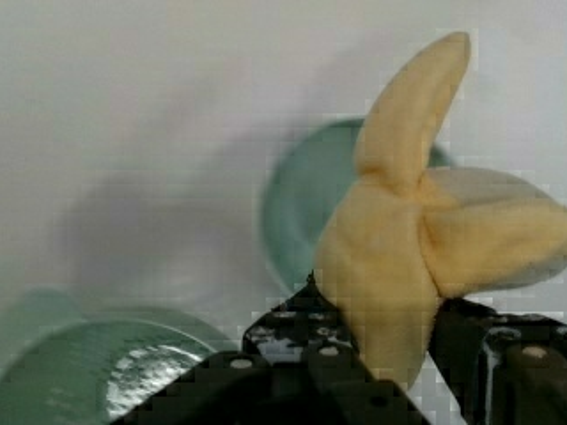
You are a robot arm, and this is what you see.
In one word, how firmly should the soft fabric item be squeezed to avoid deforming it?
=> Gently
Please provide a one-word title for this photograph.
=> Grasp
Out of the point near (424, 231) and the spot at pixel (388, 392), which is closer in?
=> spot at pixel (388, 392)
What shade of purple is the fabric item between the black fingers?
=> It is yellow, not purple.
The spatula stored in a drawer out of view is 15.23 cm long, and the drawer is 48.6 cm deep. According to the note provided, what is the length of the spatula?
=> 15.23 cm
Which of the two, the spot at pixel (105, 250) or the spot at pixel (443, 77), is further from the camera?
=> spot at pixel (105, 250)
